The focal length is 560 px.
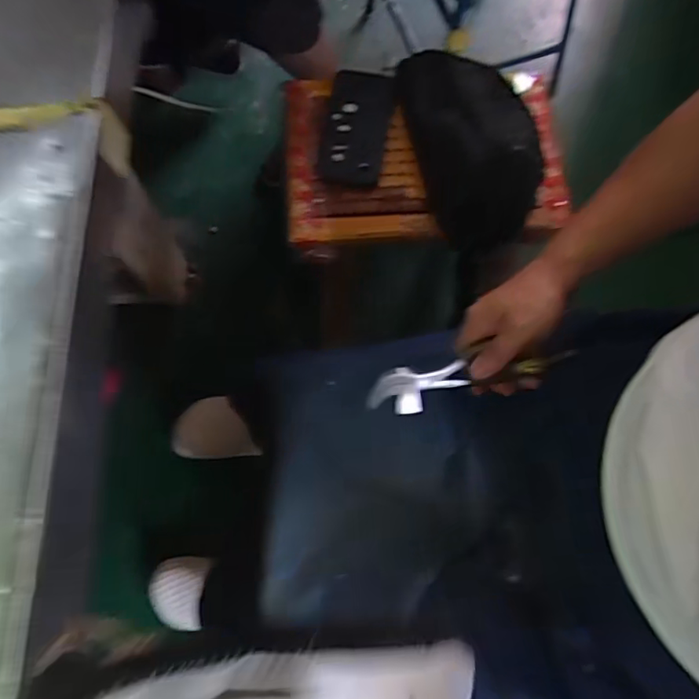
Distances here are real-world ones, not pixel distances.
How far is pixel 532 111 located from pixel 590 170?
0.884 m

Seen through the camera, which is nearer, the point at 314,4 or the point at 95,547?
the point at 314,4

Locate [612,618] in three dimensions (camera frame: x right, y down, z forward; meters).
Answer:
(0.210, 0.215, 0.446)

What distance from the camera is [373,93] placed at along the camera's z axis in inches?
28.60

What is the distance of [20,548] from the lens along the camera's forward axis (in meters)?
0.347

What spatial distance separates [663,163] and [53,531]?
1.110 m

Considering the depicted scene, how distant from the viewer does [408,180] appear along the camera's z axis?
0.708 m

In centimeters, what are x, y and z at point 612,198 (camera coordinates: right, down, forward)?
(21.8, -12.5, 46.3)

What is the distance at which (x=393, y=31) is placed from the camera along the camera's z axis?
1.307 metres

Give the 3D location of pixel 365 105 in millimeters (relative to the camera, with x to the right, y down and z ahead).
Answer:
(21, -315, 722)

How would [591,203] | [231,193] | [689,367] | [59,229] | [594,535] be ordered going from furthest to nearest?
[231,193] → [594,535] → [591,203] → [59,229] → [689,367]

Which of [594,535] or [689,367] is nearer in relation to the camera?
[689,367]

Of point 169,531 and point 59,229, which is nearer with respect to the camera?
point 59,229

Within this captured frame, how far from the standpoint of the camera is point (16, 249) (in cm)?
40.3

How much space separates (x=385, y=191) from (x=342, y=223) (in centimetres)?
7.0

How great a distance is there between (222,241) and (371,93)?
586mm

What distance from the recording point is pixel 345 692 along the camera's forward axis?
0.894ft

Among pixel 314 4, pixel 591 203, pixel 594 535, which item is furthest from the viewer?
pixel 314 4

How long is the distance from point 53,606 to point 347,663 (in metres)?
0.965

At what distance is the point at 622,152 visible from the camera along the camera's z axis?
153.2cm

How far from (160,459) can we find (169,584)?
274 mm

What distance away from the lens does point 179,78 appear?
124.8 cm

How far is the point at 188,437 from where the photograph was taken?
104.2 centimetres
